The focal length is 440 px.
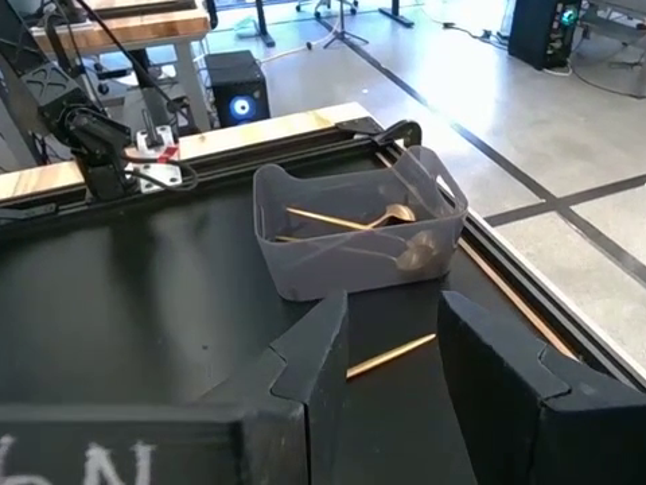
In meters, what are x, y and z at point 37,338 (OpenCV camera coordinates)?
(-0.264, 0.089, 0.428)

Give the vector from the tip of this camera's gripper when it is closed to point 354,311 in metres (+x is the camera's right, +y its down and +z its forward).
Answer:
(0.011, 0.048, 0.307)

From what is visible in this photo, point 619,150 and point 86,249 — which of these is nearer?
point 86,249

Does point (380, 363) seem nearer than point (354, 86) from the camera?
Yes

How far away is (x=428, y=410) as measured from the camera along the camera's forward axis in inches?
13.12

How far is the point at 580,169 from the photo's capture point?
1982mm

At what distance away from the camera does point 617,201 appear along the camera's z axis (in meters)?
1.765

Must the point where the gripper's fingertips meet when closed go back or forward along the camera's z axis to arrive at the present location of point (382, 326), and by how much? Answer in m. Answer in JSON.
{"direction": "forward", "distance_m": 0.291}

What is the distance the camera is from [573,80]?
2.811m

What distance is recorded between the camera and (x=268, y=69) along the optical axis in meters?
3.413

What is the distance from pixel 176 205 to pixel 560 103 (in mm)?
2702

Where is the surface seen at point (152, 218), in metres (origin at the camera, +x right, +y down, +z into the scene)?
(-0.208, -0.029, 0.560)

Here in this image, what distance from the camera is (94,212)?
0.566 m

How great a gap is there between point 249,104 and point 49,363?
1723 mm

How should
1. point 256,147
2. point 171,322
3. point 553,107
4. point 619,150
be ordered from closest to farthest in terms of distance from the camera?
point 171,322 < point 256,147 < point 619,150 < point 553,107

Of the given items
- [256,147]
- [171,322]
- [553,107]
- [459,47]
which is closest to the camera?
[171,322]

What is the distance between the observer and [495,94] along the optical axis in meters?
2.723

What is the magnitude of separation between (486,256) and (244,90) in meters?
1.707

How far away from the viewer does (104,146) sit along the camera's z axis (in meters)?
0.527

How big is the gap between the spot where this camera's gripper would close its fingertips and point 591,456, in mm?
63

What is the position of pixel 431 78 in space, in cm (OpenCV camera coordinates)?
(76.6, -114.9, 300.8)

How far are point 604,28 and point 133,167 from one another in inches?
133.41

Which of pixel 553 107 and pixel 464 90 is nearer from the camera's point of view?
pixel 553 107

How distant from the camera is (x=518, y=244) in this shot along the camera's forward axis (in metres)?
1.622

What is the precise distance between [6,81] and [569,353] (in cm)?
61.4

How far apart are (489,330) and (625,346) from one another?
1474mm

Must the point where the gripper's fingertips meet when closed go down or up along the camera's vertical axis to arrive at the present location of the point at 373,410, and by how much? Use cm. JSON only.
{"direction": "down", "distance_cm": 11.2}
